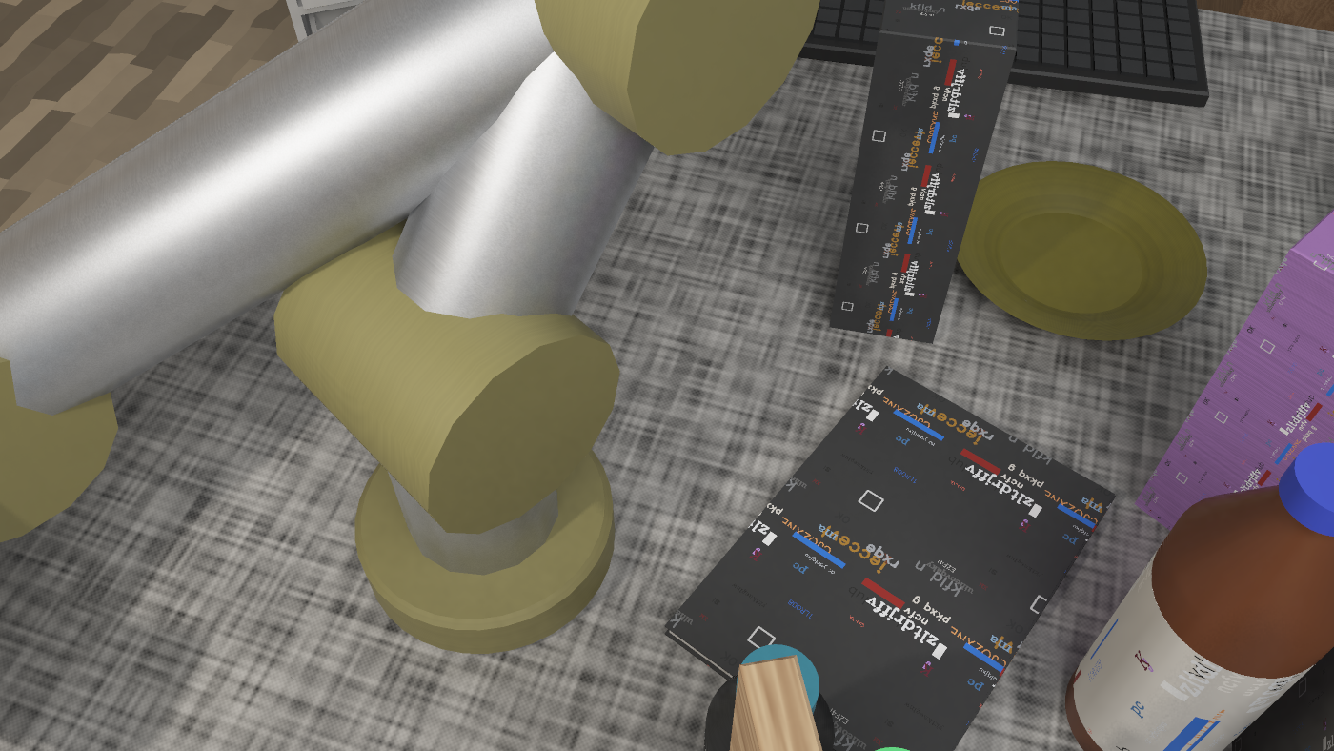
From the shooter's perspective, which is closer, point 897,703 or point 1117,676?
point 1117,676

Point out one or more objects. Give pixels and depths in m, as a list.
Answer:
- plate (1081, 252): 0.741 m

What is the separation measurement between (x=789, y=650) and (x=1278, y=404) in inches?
10.50

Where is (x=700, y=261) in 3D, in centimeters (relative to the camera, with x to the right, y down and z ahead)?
(2.2, -7.4, 74.2)

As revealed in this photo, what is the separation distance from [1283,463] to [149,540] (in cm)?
57.8

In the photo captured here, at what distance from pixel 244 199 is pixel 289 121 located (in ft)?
0.11

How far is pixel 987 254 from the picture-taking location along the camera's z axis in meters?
0.73

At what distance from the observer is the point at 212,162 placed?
0.42 m

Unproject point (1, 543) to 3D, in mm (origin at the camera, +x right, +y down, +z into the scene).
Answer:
(-360, 91, 614)

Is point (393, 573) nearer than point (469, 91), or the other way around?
point (469, 91)

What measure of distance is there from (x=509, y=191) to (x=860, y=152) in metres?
0.24

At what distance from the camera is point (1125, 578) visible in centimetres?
59.9

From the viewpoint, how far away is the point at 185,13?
2.34 meters

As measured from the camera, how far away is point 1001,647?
56.5 centimetres

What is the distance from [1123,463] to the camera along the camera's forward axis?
0.64 meters

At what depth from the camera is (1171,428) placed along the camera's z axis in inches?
25.95

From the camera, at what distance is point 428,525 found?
53.4 centimetres

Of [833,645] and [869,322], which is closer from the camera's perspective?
[833,645]
